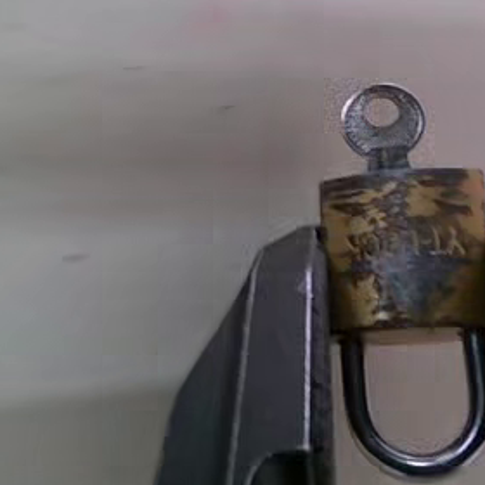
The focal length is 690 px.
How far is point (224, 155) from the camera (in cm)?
11.8
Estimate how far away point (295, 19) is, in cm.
12.8
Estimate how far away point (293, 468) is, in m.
0.06
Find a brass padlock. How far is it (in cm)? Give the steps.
Pixel: (406, 229)
Endpoints: (399, 86), (414, 476)
Apparent size = √((414 − 399)² + (476 − 86)²) = 390 px
Physical size ≈ 5.4 cm
Distance from the camera = focal length × physical size ÷ apparent size = 690 × 5.4 ÷ 390 = 9.6 cm
